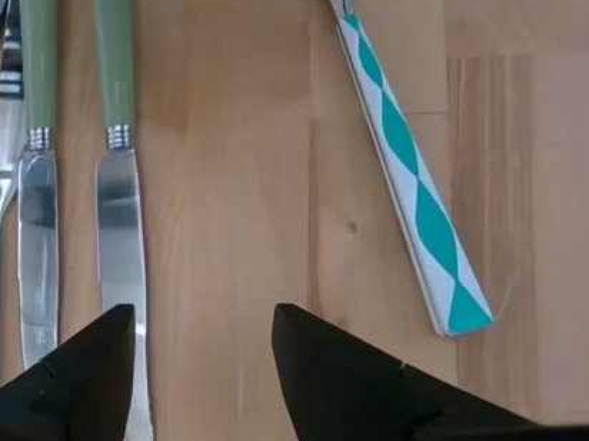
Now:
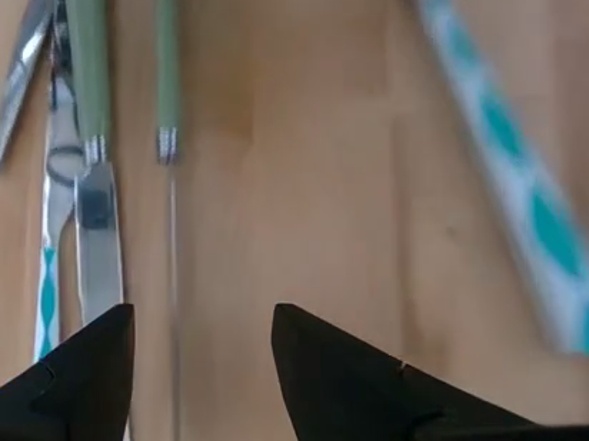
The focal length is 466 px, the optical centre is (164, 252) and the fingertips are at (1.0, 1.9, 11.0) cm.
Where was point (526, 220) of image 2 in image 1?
[416, 220]
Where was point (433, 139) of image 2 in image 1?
[344, 144]
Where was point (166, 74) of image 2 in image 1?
[111, 71]
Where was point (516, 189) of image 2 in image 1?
[409, 192]
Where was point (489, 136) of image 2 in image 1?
[389, 144]
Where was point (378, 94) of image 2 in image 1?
[297, 101]
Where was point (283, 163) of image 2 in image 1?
[213, 158]
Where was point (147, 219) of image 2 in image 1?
[84, 204]
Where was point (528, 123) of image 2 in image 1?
[419, 136]
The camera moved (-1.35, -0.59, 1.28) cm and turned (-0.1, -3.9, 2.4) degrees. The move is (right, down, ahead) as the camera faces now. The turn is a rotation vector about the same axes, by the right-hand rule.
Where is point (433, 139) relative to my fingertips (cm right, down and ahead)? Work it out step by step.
In image 1: (344, 144)
Lens distortion: small
Without the rotation = (344, 144) rotated by (0.1, 3.9, -2.4) degrees = (377, 132)
Disparity in x = 377 - 433 = -56 px
Pixels from centre = 377 - 164 = 213 px
Depth = (focal length * move right - pixels from centre * move ahead) / disparity = (466 * (-1.35) - 213 * 1.28) / (-56) = (-629.1 - 272.64) / (-56) = -901.74 / (-56) = 16.1 cm
Right of the camera = (x - centre x) * depth / focal length = (433 - 164) * 16.1 / 466 = 9.3 cm
Down from the camera = (y - centre y) * depth / focal length = (139 - 252) * 16.1 / 466 = -3.9 cm
From the fingertips = (right, down, depth) - fingertips = (9.3, -3.9, 16.1) - (1.0, 1.9, 11.0) = (8.3, -5.8, 5.1) cm
Between the fingers? no
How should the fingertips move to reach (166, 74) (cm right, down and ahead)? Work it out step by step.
In image 1: (111, 71)
Lens distortion: small
Without the rotation = (111, 71) rotated by (0.1, 3.9, -2.4) degrees = (135, 73)
Disparity in x = 135 - 166 = -31 px
Pixels from centre = 135 - 164 = -29 px
Depth = (focal length * move right - pixels from centre * move ahead) / disparity = (466 * (-1.35) - (-29) * 1.28) / (-31) = (-629.1 - (-37.12)) / (-31) = -591.98 / (-31) = 19.1 cm
Right of the camera = (x - centre x) * depth / focal length = (166 - 164) * 19.1 / 466 = 0.1 cm
Down from the camera = (y - centre y) * depth / focal length = (74 - 252) * 19.1 / 466 = -7.3 cm
From the fingertips = (right, down, depth) - fingertips = (0.1, -7.3, 19.1) - (1.0, 1.9, 11.0) = (-0.9, -9.2, 8.1) cm
Between the fingers? no
